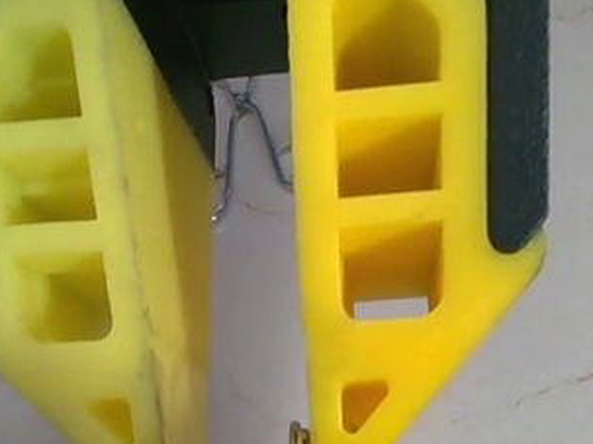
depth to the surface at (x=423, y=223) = 7.9 centimetres
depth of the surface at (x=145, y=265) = 8.4 centimetres
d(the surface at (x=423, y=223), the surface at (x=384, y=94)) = 1.3 centimetres
